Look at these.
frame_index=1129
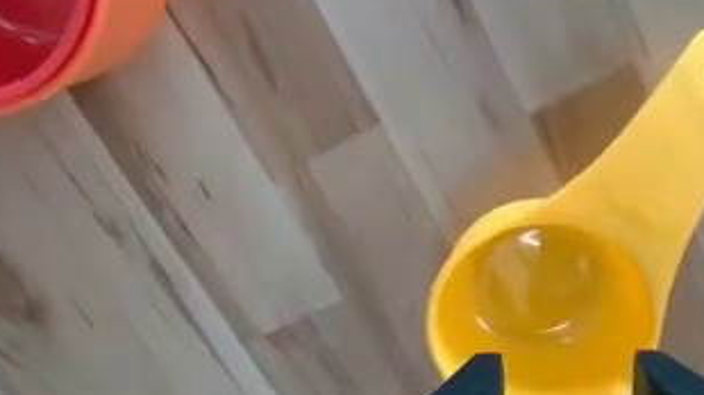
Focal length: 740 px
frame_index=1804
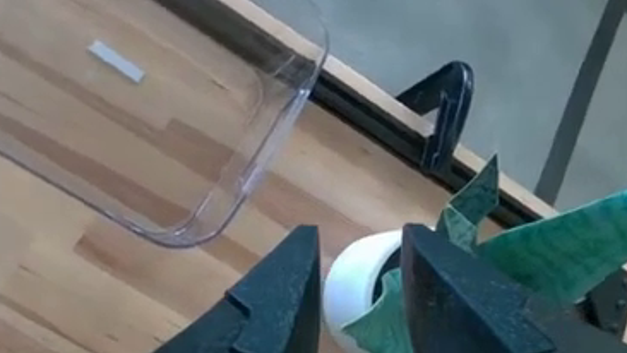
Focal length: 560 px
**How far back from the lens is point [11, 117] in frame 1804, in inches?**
14.3

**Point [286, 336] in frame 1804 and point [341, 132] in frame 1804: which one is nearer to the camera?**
point [286, 336] in frame 1804

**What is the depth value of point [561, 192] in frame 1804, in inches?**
62.4

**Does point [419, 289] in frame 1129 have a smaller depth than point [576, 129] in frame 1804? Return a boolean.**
True

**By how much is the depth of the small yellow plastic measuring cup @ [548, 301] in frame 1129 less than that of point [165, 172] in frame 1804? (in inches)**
5.4

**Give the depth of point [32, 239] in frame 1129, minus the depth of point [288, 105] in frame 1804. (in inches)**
-3.0

